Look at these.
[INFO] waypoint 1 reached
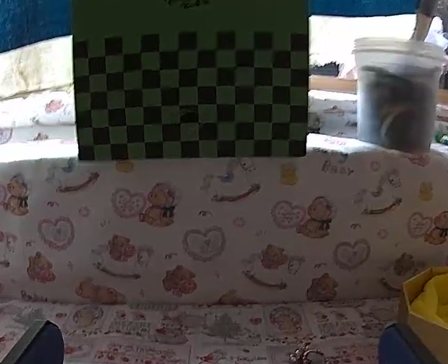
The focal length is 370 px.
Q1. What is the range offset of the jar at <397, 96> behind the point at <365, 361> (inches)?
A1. About 2.6 in.

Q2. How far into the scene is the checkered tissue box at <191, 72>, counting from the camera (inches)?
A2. About 10.1 in.

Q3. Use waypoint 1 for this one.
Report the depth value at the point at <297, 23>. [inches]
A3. About 9.8 in.

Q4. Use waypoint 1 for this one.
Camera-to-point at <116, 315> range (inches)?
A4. About 11.9 in.

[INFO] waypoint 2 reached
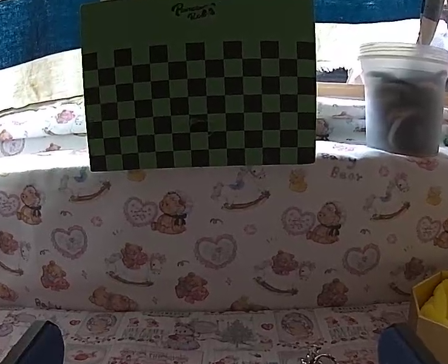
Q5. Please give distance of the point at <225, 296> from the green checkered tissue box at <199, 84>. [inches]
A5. About 7.4 in.

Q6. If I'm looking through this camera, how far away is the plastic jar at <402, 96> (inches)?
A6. About 12.1 in.

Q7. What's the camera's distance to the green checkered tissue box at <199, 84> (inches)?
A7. About 10.3 in.

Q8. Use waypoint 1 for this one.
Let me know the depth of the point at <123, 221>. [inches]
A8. About 12.0 in.

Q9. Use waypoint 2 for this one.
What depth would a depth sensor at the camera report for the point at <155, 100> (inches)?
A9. About 10.4 in.

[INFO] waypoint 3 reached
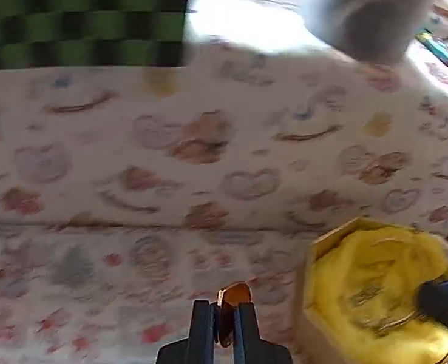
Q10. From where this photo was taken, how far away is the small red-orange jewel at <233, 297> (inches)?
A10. About 4.8 in.

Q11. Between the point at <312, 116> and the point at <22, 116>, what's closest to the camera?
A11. The point at <22, 116>.

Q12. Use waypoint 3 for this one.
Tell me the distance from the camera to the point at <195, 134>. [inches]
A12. About 8.2 in.

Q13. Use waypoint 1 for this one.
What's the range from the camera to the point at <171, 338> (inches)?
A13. About 10.8 in.

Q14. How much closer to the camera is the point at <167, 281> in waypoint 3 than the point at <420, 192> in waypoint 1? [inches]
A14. 2.7 in.

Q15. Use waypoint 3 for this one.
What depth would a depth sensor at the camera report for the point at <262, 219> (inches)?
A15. About 10.8 in.

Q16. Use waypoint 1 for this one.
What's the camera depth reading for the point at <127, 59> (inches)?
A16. About 9.9 in.

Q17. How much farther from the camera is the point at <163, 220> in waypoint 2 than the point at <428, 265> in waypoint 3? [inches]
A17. 3.1 in.

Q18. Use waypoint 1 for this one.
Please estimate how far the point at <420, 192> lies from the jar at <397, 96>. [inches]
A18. About 3.5 in.

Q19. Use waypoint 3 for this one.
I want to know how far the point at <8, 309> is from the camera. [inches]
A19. About 7.7 in.

